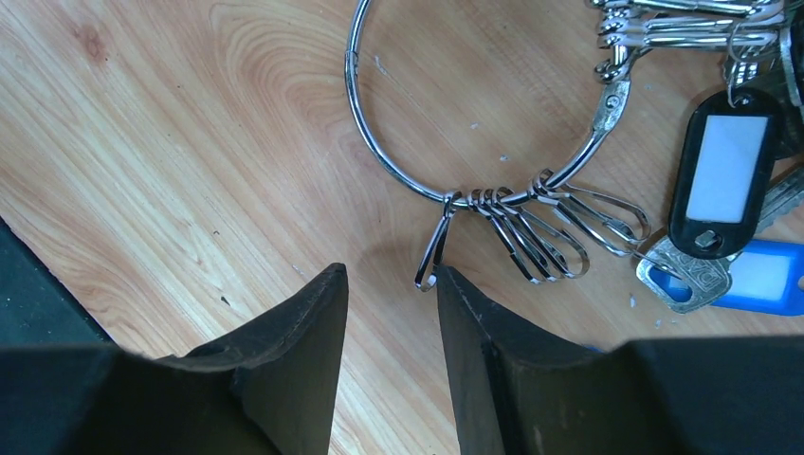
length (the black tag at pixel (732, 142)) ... 0.049 m
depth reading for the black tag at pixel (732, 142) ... 0.111 m
